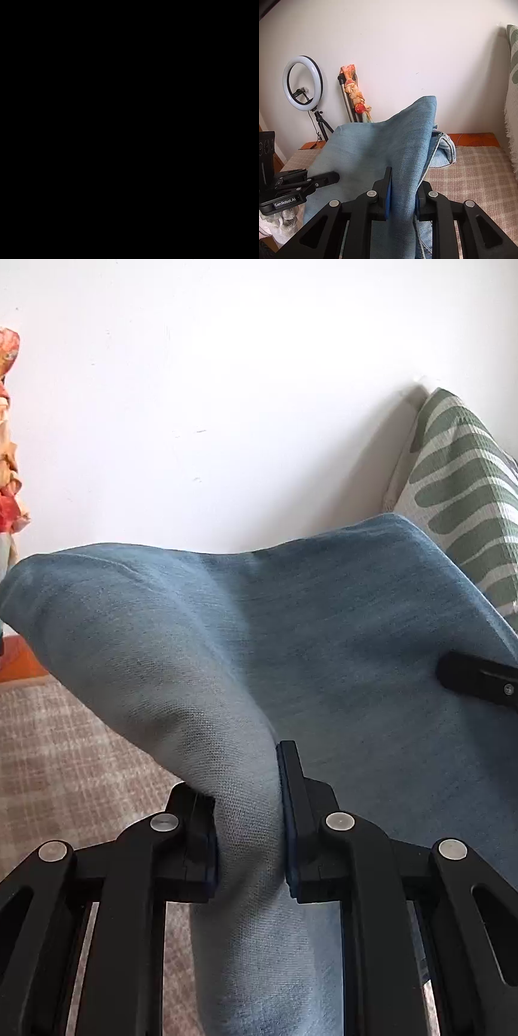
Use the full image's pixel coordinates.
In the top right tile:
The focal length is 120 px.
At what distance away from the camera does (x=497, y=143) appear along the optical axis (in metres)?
0.310

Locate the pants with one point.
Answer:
[446,153]

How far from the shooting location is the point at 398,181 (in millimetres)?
90

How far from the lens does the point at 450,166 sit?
30.6cm

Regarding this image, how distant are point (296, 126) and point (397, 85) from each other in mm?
813

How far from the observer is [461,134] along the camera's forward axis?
0.414 metres

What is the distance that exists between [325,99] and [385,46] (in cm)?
36.6

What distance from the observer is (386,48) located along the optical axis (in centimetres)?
33.7

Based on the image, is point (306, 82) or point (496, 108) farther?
point (306, 82)

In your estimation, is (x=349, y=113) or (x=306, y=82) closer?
(x=349, y=113)

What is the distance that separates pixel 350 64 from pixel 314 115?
0.394 m

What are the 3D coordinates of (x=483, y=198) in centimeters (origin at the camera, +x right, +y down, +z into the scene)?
(21.9, 15.9, 18.7)

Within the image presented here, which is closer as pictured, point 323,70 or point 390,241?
point 390,241

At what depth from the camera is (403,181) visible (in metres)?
0.085

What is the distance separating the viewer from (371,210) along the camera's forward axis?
2.49 inches

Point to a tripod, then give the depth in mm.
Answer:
(303,83), 491 mm

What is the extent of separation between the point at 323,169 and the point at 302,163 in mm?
553

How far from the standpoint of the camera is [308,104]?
1.471 feet

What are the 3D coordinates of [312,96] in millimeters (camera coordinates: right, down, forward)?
(-385, -169, 522)
